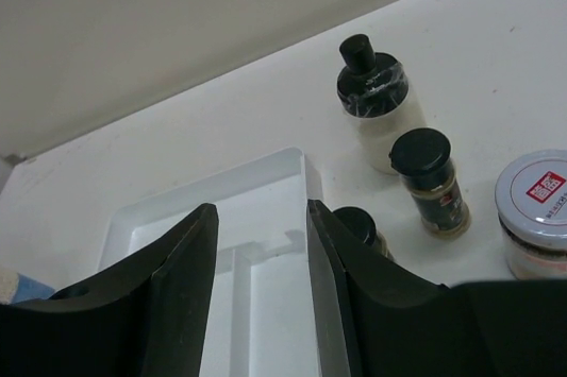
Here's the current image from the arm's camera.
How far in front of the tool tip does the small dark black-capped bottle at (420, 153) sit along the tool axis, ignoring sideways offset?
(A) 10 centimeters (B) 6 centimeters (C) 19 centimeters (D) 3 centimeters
A

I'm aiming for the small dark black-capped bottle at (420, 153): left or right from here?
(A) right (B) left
A

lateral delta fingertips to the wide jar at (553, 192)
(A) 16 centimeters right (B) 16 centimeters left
A

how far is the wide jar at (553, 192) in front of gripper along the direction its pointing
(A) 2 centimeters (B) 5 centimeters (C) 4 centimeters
B

